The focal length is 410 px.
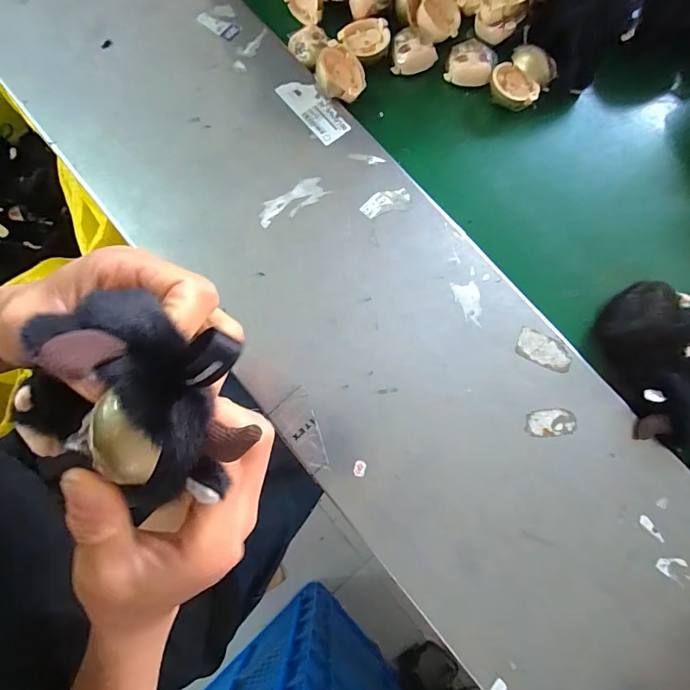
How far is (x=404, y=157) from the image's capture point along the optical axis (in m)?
0.416

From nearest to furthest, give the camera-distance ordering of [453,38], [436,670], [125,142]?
[125,142]
[453,38]
[436,670]

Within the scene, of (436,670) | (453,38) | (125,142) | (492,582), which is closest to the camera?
(492,582)

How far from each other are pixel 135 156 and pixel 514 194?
1.210 ft

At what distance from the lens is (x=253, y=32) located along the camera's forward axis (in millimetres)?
409

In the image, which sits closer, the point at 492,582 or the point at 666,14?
the point at 492,582

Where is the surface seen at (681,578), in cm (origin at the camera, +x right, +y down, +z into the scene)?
(26.2, 18.2, 31.9)

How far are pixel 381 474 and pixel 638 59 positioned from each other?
0.492 metres

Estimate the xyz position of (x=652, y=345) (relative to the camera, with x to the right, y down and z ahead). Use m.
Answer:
(0.255, 0.000, 0.340)

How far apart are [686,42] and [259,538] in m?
0.668

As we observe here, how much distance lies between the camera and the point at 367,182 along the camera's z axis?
381 mm

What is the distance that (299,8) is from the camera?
434 mm

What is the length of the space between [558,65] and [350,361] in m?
0.373

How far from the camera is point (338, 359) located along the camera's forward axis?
34.9cm

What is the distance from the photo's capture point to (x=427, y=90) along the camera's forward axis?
43.2 centimetres

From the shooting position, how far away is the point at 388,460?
33.5 cm

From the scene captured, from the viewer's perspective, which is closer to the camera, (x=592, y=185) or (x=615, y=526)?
(x=615, y=526)

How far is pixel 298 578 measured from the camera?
0.949 meters

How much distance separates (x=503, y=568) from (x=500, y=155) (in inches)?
15.21

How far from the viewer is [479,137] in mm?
427

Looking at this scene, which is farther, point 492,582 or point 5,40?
point 5,40

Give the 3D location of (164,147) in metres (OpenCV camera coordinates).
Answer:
(-0.171, -0.187, 0.388)

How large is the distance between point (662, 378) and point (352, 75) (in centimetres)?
39.3
